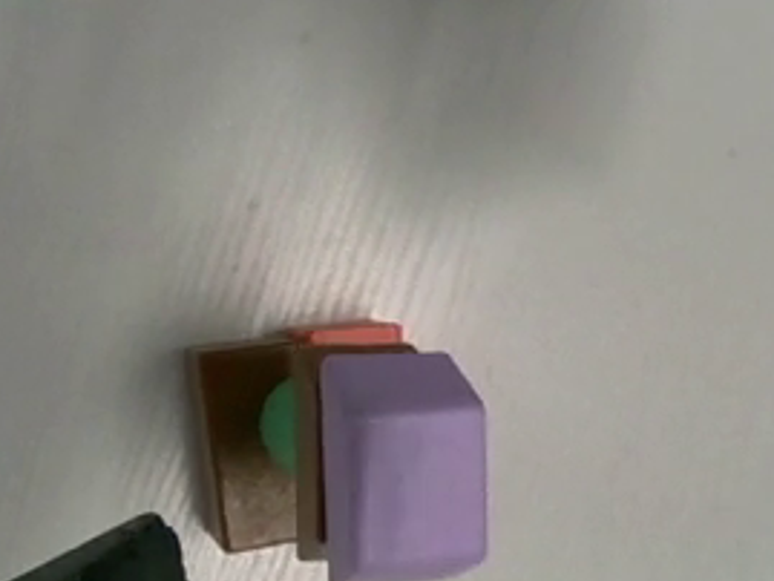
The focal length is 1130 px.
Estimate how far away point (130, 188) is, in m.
0.334
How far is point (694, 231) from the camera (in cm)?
41.5
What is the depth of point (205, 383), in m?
0.323
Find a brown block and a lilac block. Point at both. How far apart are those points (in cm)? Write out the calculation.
Brown block: at (231, 378), depth ≈ 32.5 cm
Lilac block: at (398, 412), depth ≈ 23.4 cm
Difference across the image ≈ 6.0 cm
Depth difference = 32.5 − 23.4 = 9.1 cm
Distance = √(difference across the image² + depth difference²) = √(6.0² + 9.1²) = 10.9 cm
